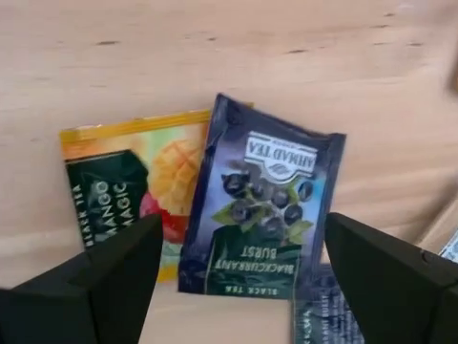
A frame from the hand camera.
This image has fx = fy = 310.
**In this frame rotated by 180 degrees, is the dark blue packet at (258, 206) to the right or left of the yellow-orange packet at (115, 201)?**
left

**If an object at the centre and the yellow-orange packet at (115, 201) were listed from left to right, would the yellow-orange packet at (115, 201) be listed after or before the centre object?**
before

